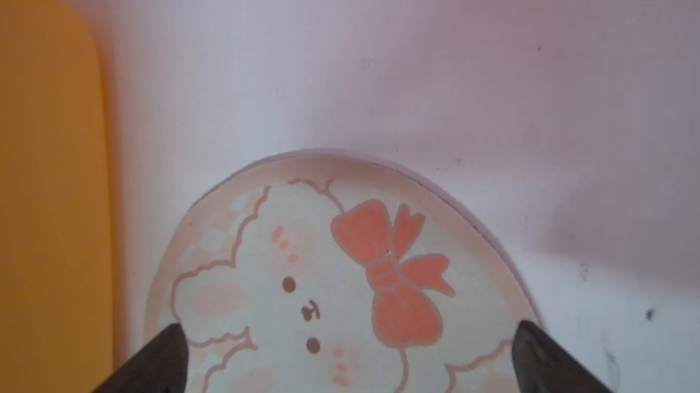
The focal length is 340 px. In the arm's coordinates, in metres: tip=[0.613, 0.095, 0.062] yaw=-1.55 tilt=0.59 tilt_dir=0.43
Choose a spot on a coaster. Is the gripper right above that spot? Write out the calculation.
Coaster: pixel (347, 302)
Where the gripper would land: (383, 296)
Error right in the picture ≈ -0.015 m
Error up in the picture ≈ -0.004 m
Picture right, in the arm's axes = (cos(yaw), sin(yaw)) = (cos(-1.55), sin(-1.55)) = (0.021, -1.000)
Picture up, in the arm's axes = (-sin(yaw), cos(yaw)) = (1.000, 0.021)
Move = error right × picture right + error up × picture up = -0.015 × (0.021, -1.000) + (-0.004) × (1.000, 0.021) = (-0.004, 0.015) m
Target = tip + move = (0.613, 0.095) + (-0.004, 0.015) = (0.609, 0.110) m
Distance to move = √((-0.004)² + 0.015²) = 0.016 m
Lined up (within 0.02 m)? 0.016 < 0.02, so yes
